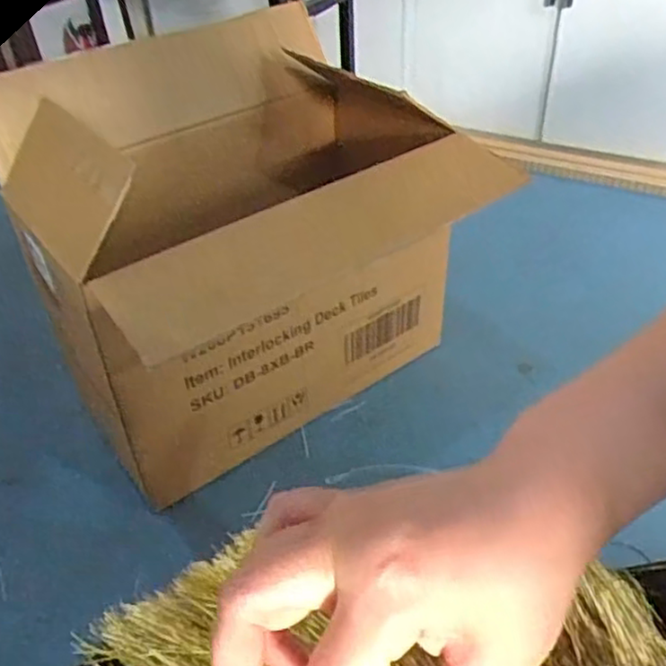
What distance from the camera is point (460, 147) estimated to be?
109.4cm

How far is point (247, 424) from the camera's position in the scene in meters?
1.132

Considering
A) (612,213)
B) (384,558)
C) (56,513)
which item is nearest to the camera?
(384,558)

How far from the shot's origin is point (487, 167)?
44.29 inches

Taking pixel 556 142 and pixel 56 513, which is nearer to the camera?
pixel 56 513

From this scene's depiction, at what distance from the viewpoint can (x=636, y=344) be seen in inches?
12.33

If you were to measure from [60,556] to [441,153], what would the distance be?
2.899 feet

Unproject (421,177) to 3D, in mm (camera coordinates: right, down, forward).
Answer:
(139, -245, 1072)

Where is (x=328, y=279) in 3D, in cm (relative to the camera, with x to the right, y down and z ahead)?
(-0.8, -8.4, 106.6)

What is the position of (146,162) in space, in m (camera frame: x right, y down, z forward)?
(-0.324, -0.298, 1.169)

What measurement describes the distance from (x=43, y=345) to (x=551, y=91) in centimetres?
141.0

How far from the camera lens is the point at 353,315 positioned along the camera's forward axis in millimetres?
1170

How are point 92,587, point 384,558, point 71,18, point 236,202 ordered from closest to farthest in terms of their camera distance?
point 384,558, point 92,587, point 236,202, point 71,18

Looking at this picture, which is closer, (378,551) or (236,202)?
(378,551)

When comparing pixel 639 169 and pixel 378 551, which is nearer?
pixel 378 551

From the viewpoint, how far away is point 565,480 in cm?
25.7

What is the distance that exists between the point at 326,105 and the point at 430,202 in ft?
1.145

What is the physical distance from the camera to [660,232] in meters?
1.677

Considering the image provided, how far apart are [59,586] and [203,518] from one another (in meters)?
0.236

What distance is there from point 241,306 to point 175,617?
677 mm

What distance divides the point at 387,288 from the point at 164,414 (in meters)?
0.436

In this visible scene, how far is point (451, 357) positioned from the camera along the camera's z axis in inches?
54.52

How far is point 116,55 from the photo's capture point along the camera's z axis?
1.160m
